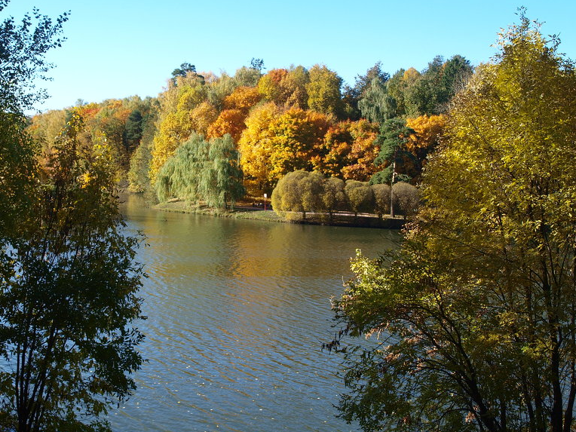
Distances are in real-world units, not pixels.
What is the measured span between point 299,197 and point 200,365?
3958 cm

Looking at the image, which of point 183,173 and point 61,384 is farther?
point 183,173

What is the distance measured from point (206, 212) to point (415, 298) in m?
51.2

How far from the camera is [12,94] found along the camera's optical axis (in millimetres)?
10527

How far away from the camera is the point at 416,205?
50352 mm

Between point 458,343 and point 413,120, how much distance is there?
51.7 metres

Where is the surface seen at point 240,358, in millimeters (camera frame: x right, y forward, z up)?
(-1391, 18621, -4110)

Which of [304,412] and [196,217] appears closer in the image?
[304,412]

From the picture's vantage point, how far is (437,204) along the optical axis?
12489mm

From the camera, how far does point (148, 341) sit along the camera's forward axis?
19692 mm

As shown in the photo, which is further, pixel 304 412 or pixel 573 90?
pixel 304 412

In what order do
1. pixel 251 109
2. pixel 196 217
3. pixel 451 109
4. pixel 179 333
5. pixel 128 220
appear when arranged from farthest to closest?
pixel 251 109 → pixel 196 217 → pixel 128 220 → pixel 179 333 → pixel 451 109

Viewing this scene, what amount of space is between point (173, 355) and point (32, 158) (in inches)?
330

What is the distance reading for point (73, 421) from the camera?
11437 mm

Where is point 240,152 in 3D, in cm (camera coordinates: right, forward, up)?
(-484, 6443, 639)

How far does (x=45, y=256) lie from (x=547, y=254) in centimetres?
910

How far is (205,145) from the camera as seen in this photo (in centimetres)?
6064

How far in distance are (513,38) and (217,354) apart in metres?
11.8

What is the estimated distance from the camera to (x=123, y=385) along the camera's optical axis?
1060 centimetres

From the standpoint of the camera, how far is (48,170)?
40.7 ft

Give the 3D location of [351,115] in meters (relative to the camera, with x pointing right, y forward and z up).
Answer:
(7.65, 77.44, 12.09)

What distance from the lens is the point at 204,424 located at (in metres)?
14.1

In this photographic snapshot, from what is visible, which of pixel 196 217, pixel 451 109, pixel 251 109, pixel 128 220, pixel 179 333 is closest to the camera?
pixel 451 109
